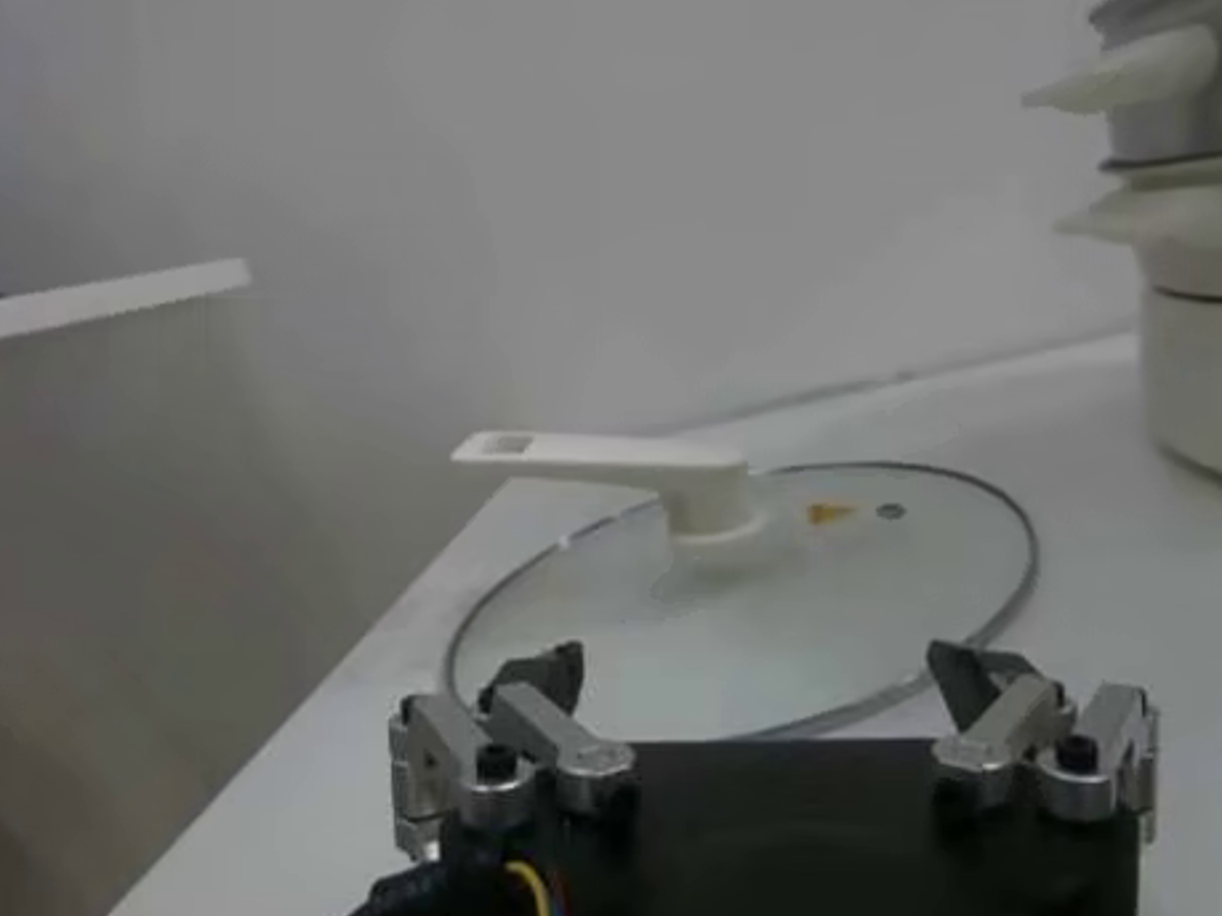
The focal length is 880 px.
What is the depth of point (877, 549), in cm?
43.2
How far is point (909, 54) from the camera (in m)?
0.659
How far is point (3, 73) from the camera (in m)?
0.727
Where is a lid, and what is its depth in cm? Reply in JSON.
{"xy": [762, 643], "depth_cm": 37.6}
